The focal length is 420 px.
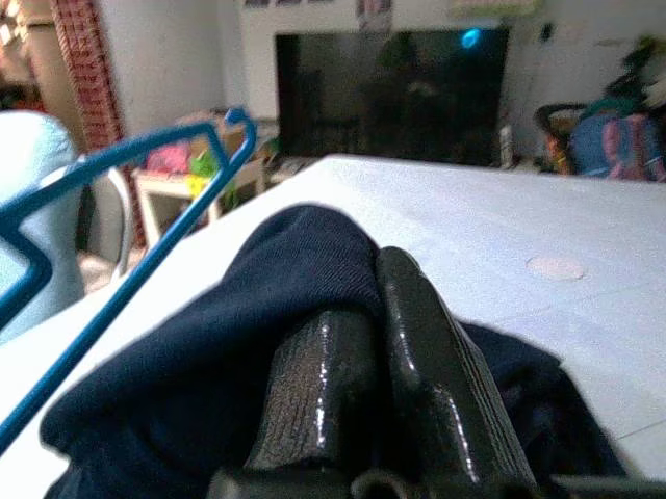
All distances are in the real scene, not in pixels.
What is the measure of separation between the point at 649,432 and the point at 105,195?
0.76 m

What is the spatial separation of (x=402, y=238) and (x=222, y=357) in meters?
0.36

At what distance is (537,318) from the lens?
0.29 m

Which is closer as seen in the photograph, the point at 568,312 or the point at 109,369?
the point at 109,369

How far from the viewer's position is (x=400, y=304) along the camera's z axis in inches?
2.79

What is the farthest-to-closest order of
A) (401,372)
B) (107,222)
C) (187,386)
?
(107,222)
(187,386)
(401,372)

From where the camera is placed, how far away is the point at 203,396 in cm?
8.2

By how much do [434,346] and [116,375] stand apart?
0.07m

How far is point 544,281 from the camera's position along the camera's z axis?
34.0 centimetres

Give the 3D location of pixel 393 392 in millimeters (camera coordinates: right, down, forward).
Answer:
(9, 21, 61)

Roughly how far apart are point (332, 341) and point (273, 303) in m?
0.01

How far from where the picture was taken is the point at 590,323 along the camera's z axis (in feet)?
0.94

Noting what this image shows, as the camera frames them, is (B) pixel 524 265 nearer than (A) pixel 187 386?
No

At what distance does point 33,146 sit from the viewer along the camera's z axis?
697 millimetres

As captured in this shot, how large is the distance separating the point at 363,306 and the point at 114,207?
73.6 cm

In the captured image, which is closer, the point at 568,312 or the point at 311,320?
the point at 311,320

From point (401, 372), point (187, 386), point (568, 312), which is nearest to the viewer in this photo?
point (401, 372)

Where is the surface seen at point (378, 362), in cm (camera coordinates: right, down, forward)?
(0.7, 1.8, 6.3)

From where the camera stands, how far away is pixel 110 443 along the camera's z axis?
95 mm

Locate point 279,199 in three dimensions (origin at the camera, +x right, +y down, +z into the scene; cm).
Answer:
(-7.3, -6.3, 58.2)

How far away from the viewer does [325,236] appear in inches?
3.47

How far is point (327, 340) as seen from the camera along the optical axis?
61mm

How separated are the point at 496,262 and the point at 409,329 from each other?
333mm
